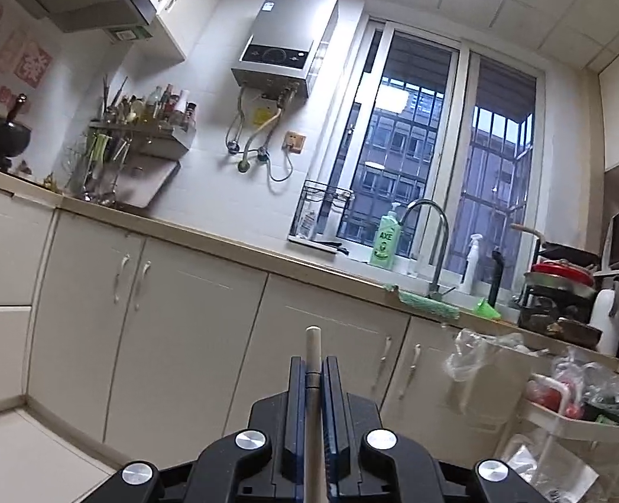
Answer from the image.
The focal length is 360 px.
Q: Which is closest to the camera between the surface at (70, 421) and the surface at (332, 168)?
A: The surface at (70, 421).
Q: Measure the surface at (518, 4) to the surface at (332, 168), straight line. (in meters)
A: Approximately 1.34 m.
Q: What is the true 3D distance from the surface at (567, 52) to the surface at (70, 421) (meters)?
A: Approximately 2.86 m.
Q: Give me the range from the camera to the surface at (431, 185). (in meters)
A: Approximately 1.62 m.
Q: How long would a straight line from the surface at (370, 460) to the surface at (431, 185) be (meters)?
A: Approximately 1.68 m.
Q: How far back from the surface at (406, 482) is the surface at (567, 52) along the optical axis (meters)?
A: Approximately 1.37 m.
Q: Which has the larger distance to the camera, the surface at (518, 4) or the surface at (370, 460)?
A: The surface at (518, 4).
